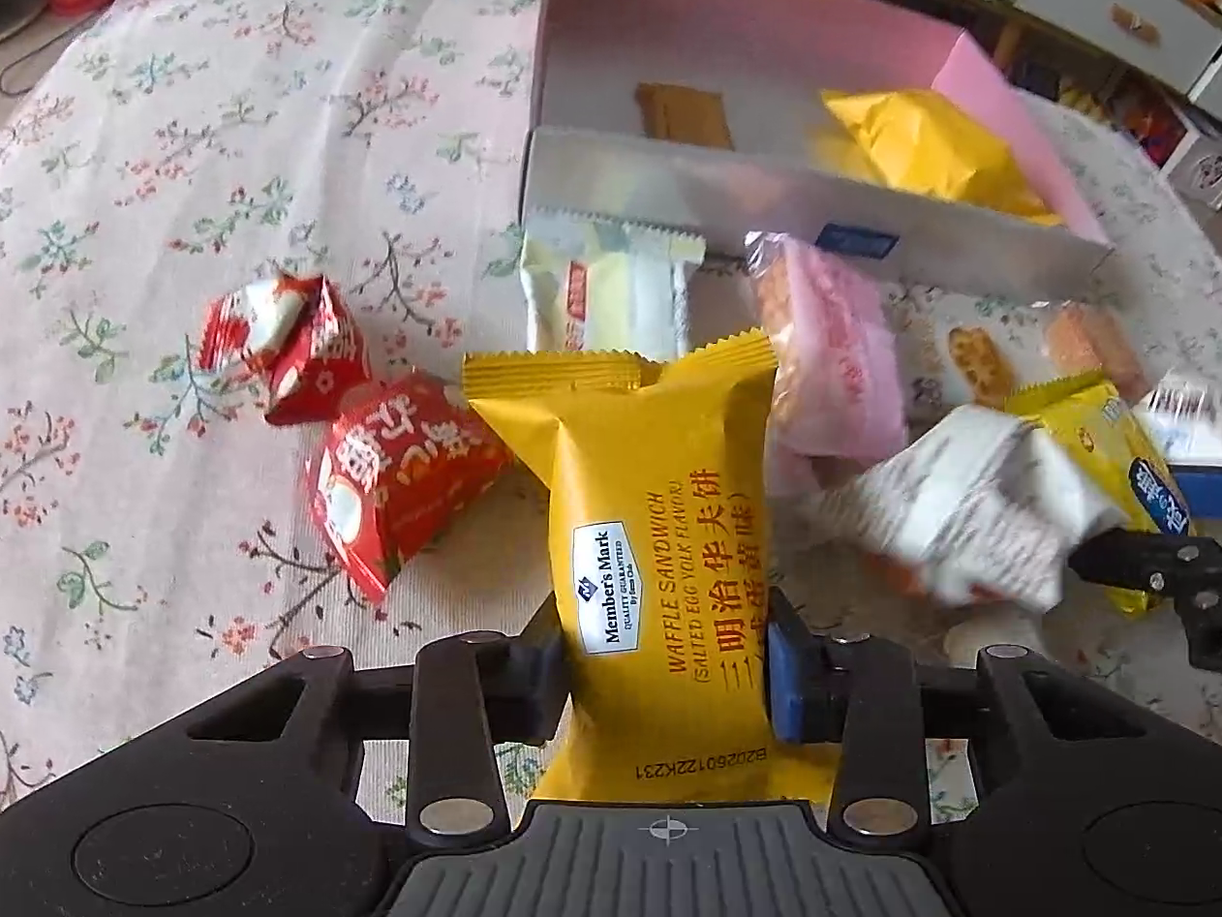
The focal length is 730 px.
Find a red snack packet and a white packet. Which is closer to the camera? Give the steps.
Red snack packet: pixel (409, 454), depth: about 16.9 cm
White packet: pixel (602, 284), depth: about 23.9 cm
Comparison: 16.9 < 23.9
Closer to the camera: red snack packet
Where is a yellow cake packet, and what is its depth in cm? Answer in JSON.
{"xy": [1082, 411], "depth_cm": 22.1}
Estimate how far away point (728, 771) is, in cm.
11.4
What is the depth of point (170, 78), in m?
0.27
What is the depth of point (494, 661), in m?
0.10
